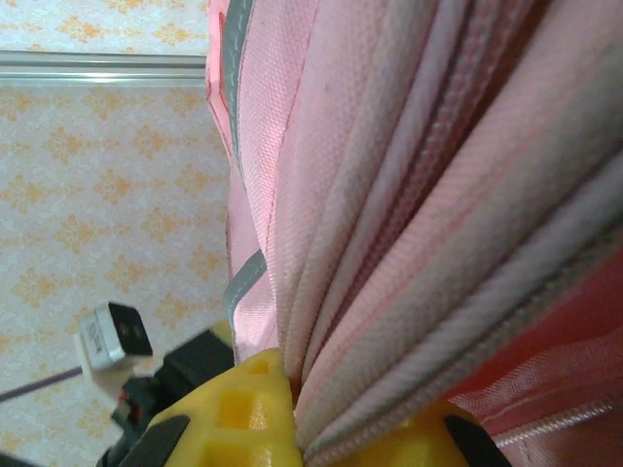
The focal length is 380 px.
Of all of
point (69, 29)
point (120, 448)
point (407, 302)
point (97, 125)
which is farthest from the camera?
point (97, 125)

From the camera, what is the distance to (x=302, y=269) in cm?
6.7

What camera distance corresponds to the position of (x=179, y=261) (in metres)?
0.636

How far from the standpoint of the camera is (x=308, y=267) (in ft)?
0.216

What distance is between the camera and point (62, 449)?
554 mm

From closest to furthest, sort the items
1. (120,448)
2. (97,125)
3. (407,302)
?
(407,302) < (120,448) < (97,125)

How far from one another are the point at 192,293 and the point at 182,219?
12.6 cm

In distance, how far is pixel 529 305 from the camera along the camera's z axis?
0.157ft

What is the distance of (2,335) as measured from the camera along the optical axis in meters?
0.544

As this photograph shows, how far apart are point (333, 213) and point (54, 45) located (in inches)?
27.09

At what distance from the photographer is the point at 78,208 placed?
59.2 centimetres

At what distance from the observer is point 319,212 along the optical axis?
6.4cm

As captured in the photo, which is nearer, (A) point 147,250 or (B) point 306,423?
(B) point 306,423

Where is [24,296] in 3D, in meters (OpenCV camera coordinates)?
(-0.430, 0.098, 0.557)

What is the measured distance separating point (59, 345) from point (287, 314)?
64.3 cm

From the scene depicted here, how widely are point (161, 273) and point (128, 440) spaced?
0.431 meters

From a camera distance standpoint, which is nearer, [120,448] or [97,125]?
[120,448]

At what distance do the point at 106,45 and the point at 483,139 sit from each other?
2.252ft

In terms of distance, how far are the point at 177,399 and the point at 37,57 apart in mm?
597

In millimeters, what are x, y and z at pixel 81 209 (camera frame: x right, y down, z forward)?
(-368, -32, 593)

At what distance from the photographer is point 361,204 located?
59 mm

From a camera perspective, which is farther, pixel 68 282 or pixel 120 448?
pixel 68 282

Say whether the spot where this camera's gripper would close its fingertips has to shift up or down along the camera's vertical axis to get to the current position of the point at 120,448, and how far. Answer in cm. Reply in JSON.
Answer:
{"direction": "down", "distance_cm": 9.8}

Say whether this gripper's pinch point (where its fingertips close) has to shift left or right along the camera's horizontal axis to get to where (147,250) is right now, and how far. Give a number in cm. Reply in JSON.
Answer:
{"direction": "left", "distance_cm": 27.5}

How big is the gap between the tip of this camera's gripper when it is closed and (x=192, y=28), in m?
0.616

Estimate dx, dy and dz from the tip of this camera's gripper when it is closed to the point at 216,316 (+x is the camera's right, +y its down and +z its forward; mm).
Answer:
(-169, 112, 554)

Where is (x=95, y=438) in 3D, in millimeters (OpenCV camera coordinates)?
(-332, 314, 569)
